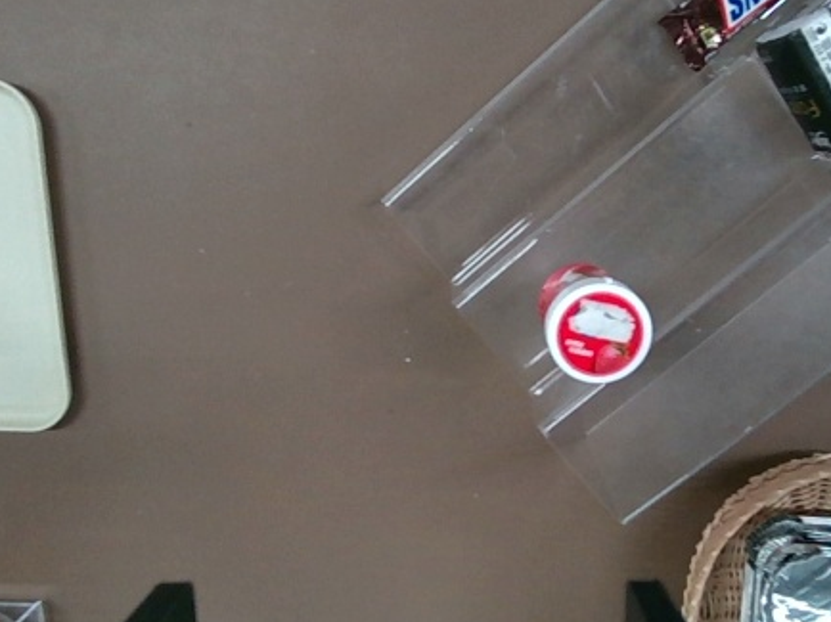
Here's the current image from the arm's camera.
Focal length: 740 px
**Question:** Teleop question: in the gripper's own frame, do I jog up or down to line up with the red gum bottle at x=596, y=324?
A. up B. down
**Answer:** A.

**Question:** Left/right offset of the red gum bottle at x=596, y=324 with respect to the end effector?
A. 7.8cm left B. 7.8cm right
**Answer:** B.

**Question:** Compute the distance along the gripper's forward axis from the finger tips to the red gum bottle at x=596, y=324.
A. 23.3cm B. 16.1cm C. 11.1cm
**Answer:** A.

